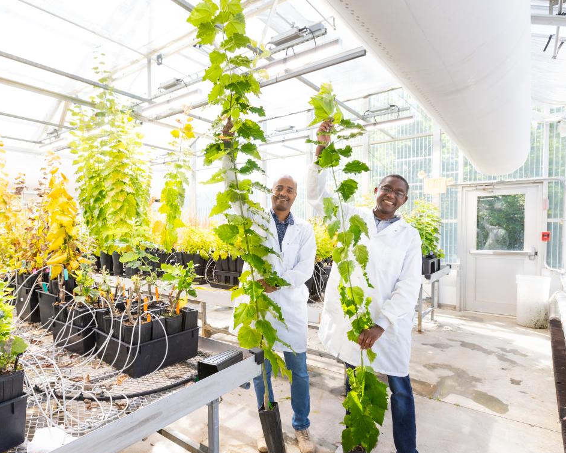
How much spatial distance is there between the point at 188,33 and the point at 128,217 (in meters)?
3.11

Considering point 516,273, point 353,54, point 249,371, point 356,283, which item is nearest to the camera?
point 249,371

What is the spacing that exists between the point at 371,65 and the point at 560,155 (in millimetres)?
2918

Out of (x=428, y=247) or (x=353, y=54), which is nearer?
(x=353, y=54)

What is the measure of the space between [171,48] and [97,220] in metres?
3.42

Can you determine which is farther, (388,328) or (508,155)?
(508,155)

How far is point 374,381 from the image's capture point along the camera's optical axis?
1.27 metres

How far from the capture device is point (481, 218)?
5289 mm

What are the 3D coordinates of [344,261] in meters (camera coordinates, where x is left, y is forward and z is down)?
(-0.21, 1.18, 0.12)

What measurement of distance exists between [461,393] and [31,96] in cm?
685

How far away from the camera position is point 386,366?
177 cm

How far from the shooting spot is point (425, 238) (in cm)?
415

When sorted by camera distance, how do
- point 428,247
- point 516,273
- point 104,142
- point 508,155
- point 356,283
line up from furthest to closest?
point 516,273, point 428,247, point 508,155, point 356,283, point 104,142

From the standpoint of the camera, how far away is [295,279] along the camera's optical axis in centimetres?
187

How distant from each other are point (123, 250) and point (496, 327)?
4.65 meters

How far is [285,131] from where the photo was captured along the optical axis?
6454 mm

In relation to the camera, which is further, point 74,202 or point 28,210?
point 28,210

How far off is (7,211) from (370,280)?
2.09 meters

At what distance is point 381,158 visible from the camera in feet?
20.0

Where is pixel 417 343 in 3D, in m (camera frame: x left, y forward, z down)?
(-1.49, 3.77, 1.30)

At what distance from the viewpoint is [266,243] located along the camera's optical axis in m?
1.91

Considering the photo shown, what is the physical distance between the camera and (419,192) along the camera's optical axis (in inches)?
226

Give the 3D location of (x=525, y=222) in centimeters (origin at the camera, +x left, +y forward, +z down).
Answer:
(-355, 495, -6)
